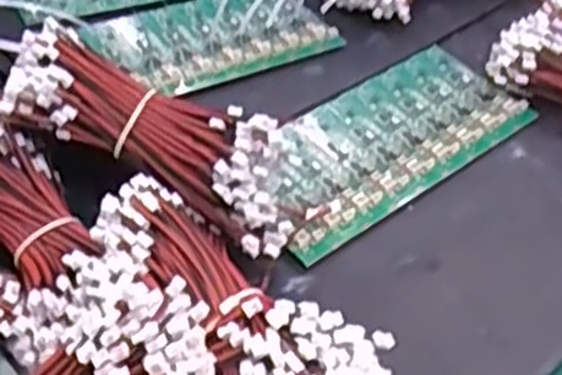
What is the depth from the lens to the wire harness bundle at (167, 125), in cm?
43.1
